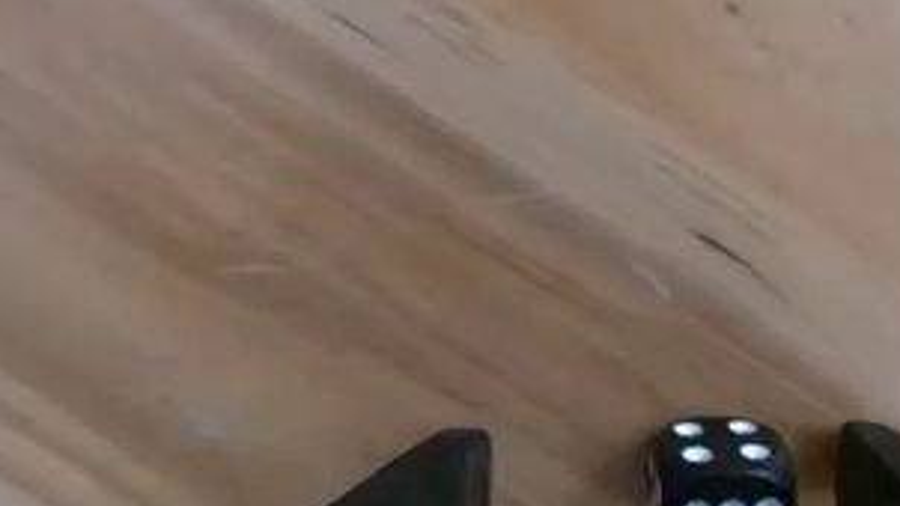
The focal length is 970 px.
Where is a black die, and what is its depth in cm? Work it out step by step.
Location: (719, 498)
Edge pixels: (657, 501), (794, 501)
Size in pixels = 794 − 657 = 137 px
Actual size ≈ 1.5 cm
Depth = focal length × actual size ÷ size in pixels = 970 × 1.5 ÷ 137 = 10.6 cm
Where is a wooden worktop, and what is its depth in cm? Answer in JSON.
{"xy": [204, 84], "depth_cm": 9.4}
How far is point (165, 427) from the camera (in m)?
0.104
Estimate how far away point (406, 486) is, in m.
0.087
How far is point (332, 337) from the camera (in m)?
0.102
